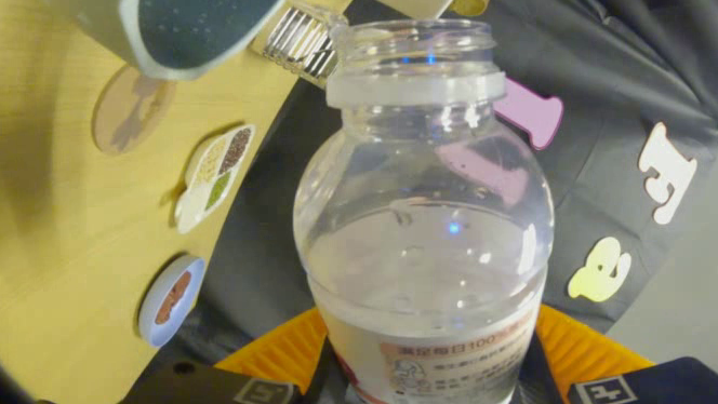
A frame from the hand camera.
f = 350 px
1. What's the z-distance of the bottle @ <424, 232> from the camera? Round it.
0.08 m
